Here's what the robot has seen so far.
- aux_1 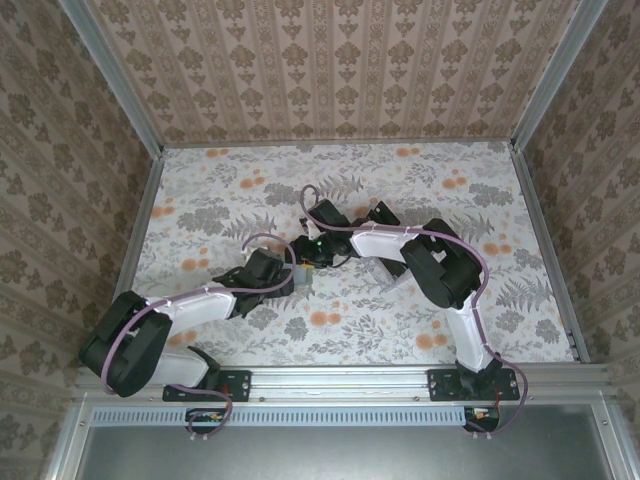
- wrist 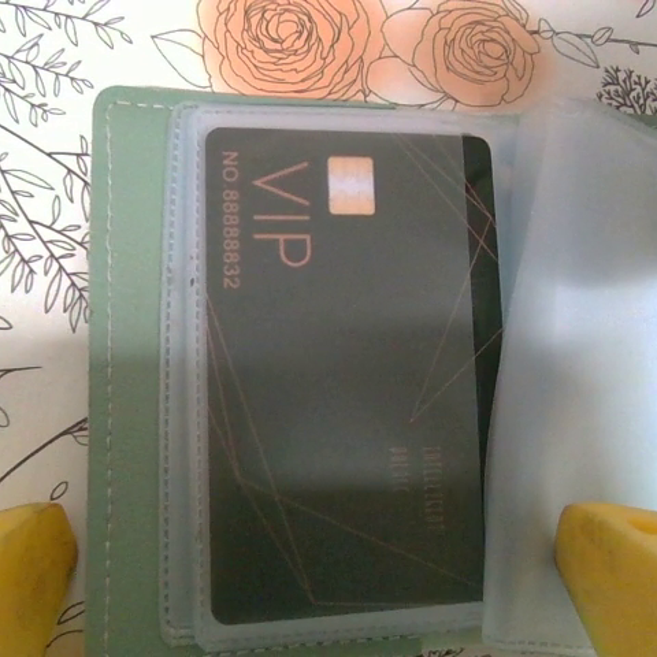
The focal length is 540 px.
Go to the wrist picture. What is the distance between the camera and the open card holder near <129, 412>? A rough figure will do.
From where the picture was taken, the open card holder near <129, 412> is about 9 cm away.
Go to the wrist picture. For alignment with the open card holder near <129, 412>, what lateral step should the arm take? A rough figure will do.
Centering the tool tip on the open card holder near <129, 412> calls for a sideways translation of 4 cm to the left.
